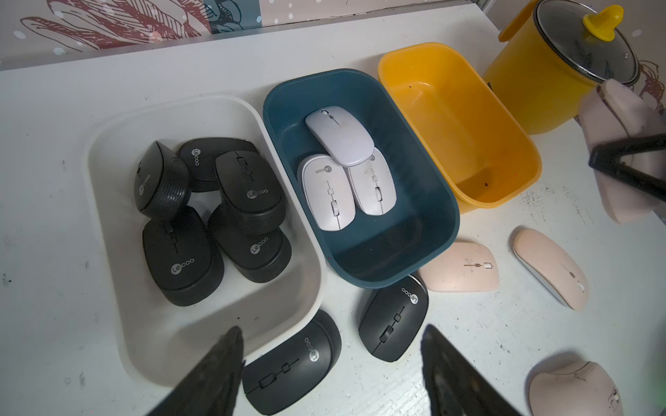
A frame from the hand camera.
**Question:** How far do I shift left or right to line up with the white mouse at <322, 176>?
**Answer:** left by 0.4 in

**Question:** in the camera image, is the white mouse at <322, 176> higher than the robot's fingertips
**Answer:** yes

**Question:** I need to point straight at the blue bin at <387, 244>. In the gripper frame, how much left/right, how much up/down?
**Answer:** right by 2.8 in, down by 3.6 in

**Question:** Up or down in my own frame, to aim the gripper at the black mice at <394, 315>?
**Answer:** down

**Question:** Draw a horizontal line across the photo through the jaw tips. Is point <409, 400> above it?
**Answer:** no

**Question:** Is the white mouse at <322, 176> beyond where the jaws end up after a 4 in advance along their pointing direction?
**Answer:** yes

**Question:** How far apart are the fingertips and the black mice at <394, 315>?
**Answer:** 6.9 in

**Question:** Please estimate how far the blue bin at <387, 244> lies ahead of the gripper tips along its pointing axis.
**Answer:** 7.2 in

